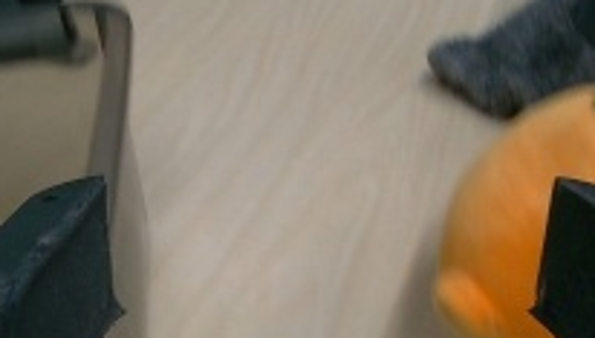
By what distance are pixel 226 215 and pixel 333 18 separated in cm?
24.3

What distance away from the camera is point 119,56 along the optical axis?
0.255m

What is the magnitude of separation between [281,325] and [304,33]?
11.30 inches

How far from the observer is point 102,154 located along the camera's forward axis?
0.679 feet

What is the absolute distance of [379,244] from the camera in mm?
344

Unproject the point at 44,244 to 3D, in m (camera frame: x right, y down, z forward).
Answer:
(-0.030, 0.009, 0.074)

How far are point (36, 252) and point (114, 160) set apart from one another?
0.454 ft

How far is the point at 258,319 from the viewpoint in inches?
12.20

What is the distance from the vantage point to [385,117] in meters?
0.429

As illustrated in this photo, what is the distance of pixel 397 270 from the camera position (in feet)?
1.080

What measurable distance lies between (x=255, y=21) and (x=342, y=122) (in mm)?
167

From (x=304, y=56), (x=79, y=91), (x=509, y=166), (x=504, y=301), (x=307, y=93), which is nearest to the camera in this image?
(x=504, y=301)

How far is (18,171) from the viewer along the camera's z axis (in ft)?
1.140

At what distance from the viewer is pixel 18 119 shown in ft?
1.084

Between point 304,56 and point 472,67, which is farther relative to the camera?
point 304,56

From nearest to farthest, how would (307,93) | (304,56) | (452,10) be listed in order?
(307,93)
(304,56)
(452,10)

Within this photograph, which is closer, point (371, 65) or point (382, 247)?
point (382, 247)

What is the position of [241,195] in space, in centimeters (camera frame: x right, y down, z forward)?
(-3.4, 1.6, 38.0)

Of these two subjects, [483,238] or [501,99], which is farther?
[501,99]

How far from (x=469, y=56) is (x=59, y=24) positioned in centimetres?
26.4

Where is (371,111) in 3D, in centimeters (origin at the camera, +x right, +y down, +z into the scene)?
(5.0, -4.0, 43.6)

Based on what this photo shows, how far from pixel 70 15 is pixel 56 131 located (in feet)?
0.214

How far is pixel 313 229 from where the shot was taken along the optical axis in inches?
13.95
